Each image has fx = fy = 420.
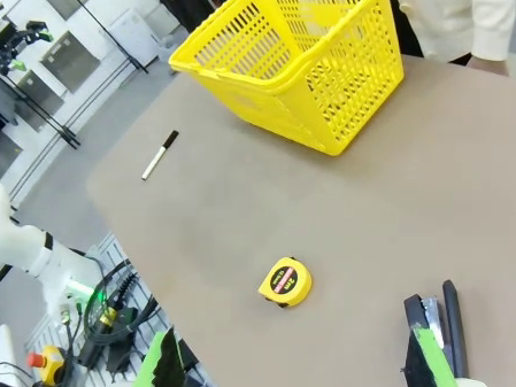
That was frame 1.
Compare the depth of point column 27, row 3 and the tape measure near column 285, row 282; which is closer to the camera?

Pretty sure it's the tape measure near column 285, row 282.

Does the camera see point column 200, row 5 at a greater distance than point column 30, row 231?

Yep.

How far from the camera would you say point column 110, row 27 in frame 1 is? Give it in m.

It's about 3.98 m away.

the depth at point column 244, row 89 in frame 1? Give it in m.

0.58 m or so.

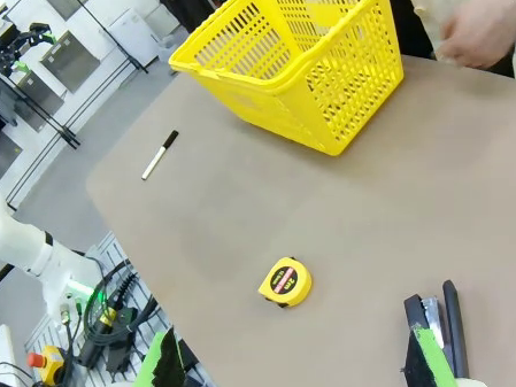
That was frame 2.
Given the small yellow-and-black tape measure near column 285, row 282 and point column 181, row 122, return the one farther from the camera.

Point column 181, row 122 is more distant.

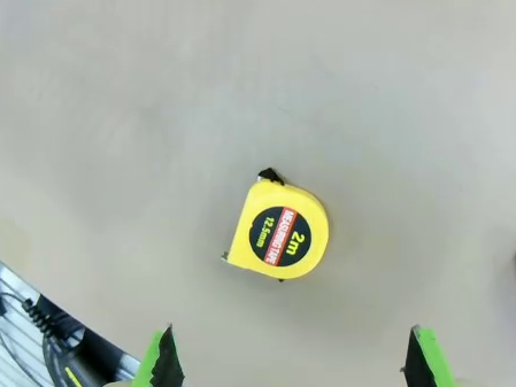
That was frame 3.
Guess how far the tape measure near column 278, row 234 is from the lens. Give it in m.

0.26 m, roughly.

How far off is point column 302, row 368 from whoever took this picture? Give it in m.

I'd estimate 0.29 m.

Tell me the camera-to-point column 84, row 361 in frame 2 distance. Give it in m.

The camera is 0.85 m from point column 84, row 361 in frame 2.

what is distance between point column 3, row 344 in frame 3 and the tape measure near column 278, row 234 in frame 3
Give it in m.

About 0.55 m, straight-line.

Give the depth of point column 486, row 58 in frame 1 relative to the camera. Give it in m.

Around 0.59 m.

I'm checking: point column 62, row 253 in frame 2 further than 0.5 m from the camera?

Yep.

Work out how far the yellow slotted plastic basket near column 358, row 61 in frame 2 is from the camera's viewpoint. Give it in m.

Depth: 0.54 m.

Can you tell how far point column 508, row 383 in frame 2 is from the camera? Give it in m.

Close to 0.32 m.

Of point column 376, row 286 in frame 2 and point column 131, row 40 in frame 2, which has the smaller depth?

The closer one is point column 376, row 286 in frame 2.

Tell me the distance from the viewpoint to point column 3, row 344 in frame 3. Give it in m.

0.54 m.

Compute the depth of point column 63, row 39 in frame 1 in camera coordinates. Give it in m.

About 3.86 m.

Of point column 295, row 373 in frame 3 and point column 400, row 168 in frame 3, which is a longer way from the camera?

Point column 295, row 373 in frame 3, it's more distant.

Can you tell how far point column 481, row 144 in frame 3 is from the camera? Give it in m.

Estimated at 0.24 m.

